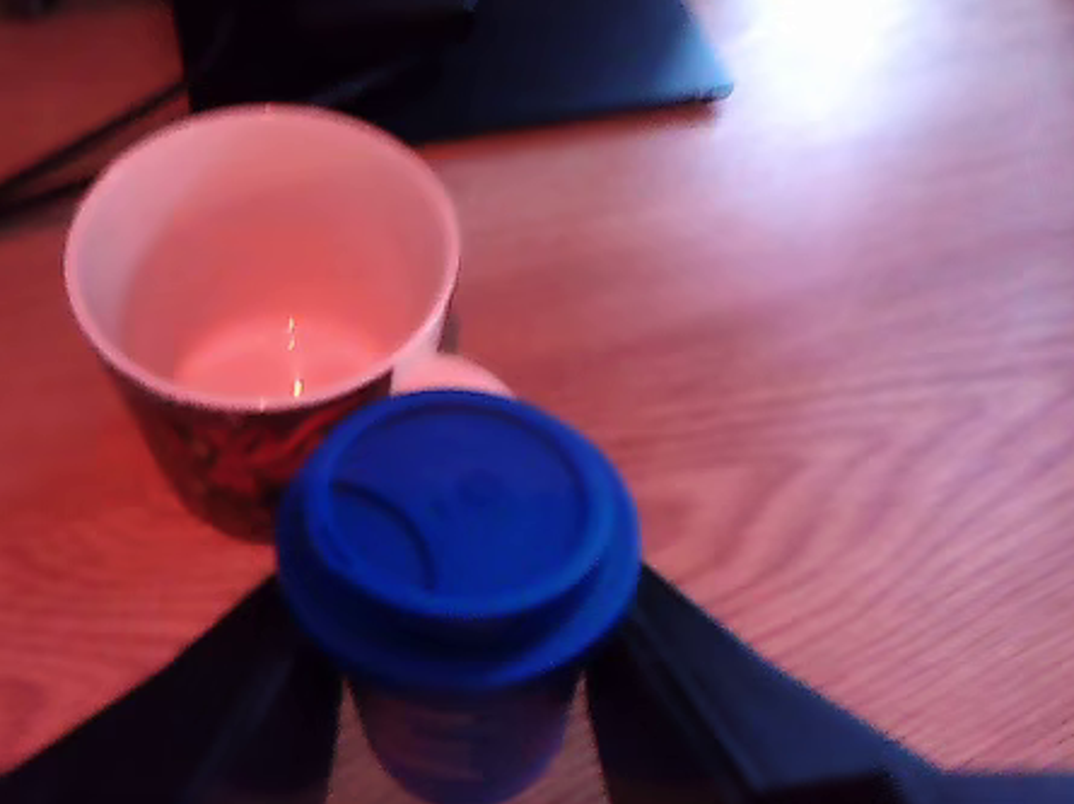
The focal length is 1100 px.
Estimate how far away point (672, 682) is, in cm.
9.2
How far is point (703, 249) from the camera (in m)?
0.334
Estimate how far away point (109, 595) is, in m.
0.265
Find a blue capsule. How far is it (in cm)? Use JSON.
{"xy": [459, 568], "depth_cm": 8.9}
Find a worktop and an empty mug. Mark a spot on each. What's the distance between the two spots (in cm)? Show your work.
Worktop: pixel (889, 341), depth: about 31.6 cm
Empty mug: pixel (266, 317), depth: about 29.8 cm
Offset across the image: about 17.7 cm
Depth offset = 31.6 - 29.8 = 1.8 cm
Distance = sqrt(offset across the image^2 + depth offset^2) = sqrt(17.7^2 + 1.8^2) = 17.8 cm
